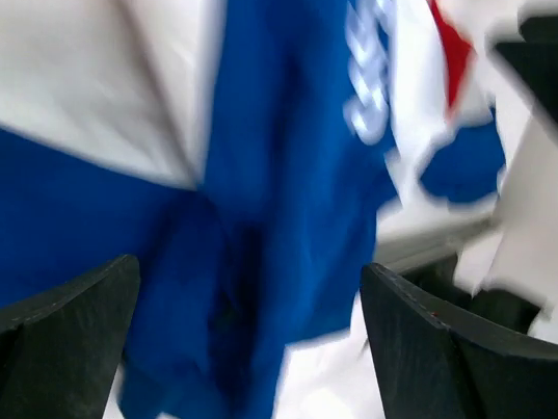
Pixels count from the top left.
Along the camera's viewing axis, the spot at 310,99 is 8.4 inches out.
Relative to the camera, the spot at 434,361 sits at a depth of 3.3 inches.
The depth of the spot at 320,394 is 20.5 inches.
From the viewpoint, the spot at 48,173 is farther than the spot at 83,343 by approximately 3.4 inches.
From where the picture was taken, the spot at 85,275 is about 4.6 inches away.
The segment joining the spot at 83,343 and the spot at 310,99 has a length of 6.3 inches.
